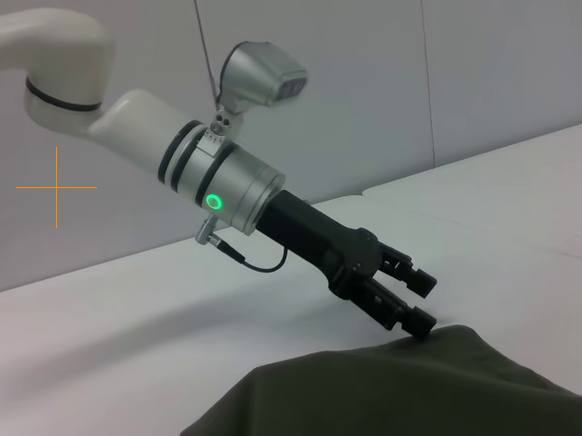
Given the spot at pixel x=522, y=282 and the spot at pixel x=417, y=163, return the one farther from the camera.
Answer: spot at pixel x=417, y=163
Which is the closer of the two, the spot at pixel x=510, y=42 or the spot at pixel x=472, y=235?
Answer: spot at pixel x=472, y=235
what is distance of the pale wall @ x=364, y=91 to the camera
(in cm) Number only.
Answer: 95
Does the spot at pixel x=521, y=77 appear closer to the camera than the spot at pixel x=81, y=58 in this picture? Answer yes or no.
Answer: no
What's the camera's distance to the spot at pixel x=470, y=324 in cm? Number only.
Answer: 47
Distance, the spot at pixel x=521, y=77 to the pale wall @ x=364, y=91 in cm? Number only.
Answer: 36
